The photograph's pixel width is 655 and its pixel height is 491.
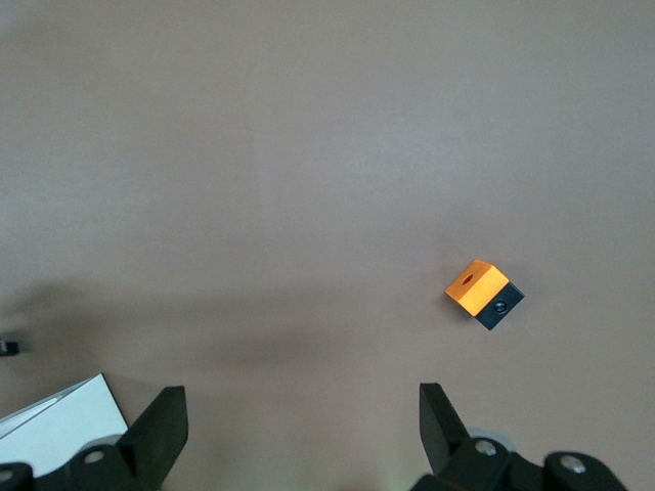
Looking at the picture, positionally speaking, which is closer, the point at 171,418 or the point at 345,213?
the point at 171,418

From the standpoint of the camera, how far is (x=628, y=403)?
2.092 ft

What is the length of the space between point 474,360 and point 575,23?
0.538 m

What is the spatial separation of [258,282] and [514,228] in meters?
0.414

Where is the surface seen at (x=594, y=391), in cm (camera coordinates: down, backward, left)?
(23.5, -63.8, -43.0)

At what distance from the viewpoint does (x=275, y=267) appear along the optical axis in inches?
25.09

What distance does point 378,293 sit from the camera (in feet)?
2.084

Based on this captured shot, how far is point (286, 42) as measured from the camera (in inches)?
23.69

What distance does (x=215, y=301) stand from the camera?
25.44 inches

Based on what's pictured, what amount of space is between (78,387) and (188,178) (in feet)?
1.205

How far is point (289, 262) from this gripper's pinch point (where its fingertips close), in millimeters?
476

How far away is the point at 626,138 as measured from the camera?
1.959 feet

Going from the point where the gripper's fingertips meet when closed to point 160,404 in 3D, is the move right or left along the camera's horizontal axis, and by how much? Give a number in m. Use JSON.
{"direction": "left", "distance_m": 0.046}

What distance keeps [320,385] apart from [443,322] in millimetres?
226

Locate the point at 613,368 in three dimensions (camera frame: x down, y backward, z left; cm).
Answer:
(19.7, -63.3, -45.8)

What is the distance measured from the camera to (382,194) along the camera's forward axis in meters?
0.620

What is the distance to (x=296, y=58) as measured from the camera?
0.604 metres

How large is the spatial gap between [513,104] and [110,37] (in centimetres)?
63.2

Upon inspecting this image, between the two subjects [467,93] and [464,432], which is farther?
[467,93]

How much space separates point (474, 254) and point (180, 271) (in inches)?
18.58

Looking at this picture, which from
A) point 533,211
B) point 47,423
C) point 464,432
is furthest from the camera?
point 533,211

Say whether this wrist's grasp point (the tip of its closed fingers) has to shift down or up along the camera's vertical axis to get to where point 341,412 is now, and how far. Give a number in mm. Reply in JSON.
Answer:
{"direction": "down", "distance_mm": 216}

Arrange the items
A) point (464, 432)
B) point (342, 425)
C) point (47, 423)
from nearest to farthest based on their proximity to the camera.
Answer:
1. point (464, 432)
2. point (47, 423)
3. point (342, 425)

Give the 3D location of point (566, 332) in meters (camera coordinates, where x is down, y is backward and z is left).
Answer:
(0.138, -0.630, -0.379)

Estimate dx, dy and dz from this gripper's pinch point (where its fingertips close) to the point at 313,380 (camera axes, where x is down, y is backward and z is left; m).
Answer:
(0.160, -0.490, 0.016)

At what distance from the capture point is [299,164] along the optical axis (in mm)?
620
